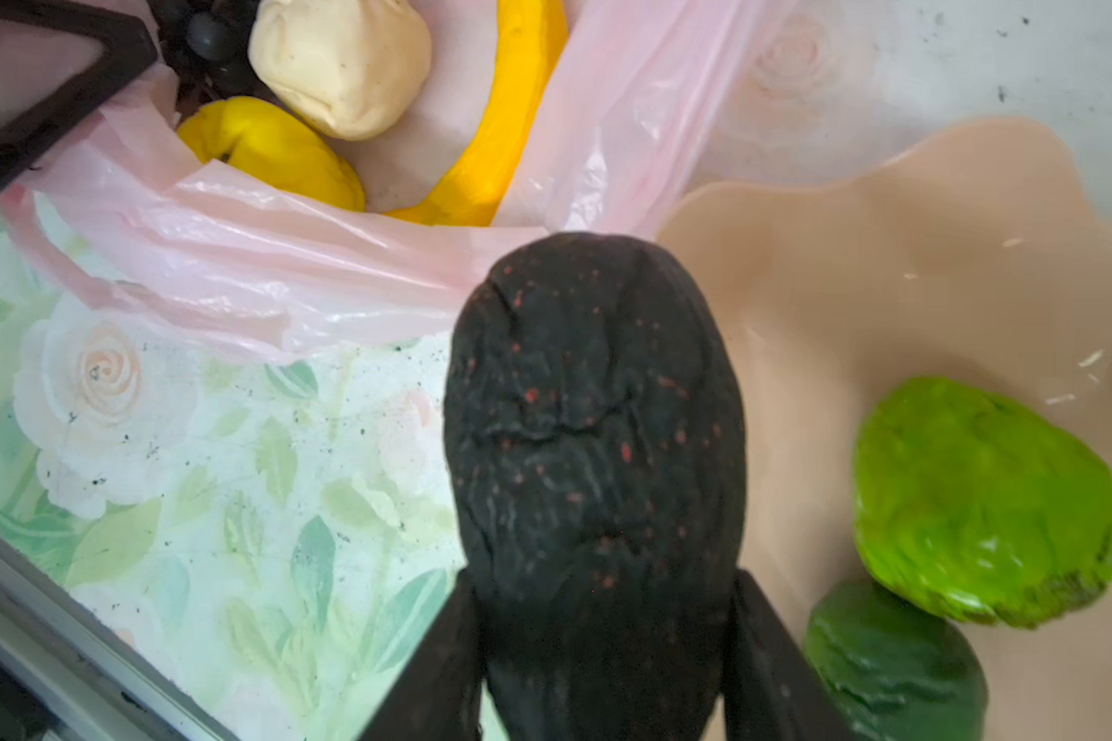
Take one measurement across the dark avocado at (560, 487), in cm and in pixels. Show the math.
True span ≈ 4.6 cm
Edges: (451, 487), (746, 487)
Span in the image = 746 − 451 = 295 px
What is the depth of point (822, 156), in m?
0.228
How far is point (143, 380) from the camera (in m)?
0.270
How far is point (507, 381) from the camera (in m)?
0.078
